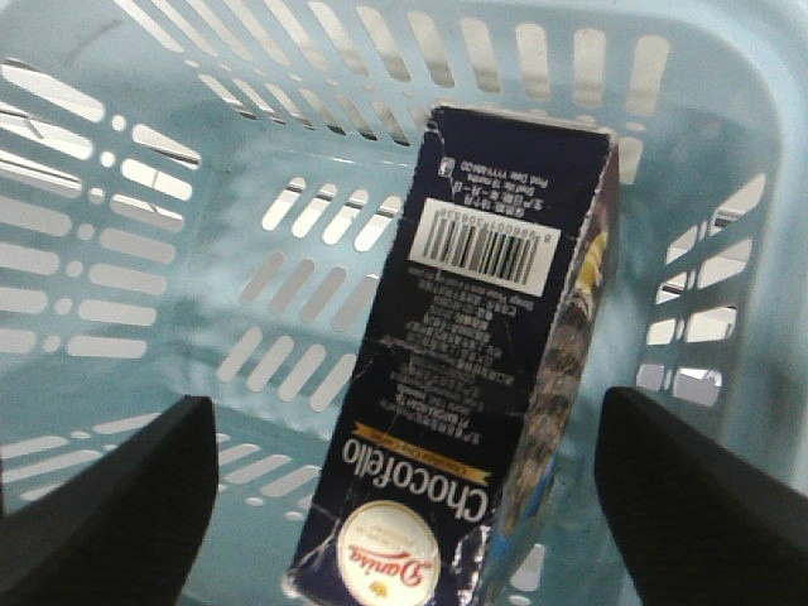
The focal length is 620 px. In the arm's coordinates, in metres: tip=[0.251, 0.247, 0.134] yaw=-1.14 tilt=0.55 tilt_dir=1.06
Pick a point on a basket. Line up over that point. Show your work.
Basket: pixel (208, 157)
Spot straight below the gripper: (428, 429)
Error right in the picture ≈ -0.171 m
Error up in the picture ≈ 0.114 m
Picture right, in the arm's axes = (cos(yaw), sin(yaw)) = (cos(-1.14), sin(-1.14)) = (0.418, -0.909)
Picture up, in the arm's axes = (-sin(yaw), cos(yaw)) = (0.909, 0.418)
Move = error right · picture right + error up · picture up = -0.171 · (0.418, -0.909) + 0.114 · (0.909, 0.418) = (0.032, 0.203) m
New position = tip + move = (0.251, 0.247) + (0.032, 0.203) = (0.283, 0.450) m
Length of the move = √(0.032² + 0.203²) = 0.206 m
Lined up already (within 0.02 m)? 0.206 ≥ 0.02, so no
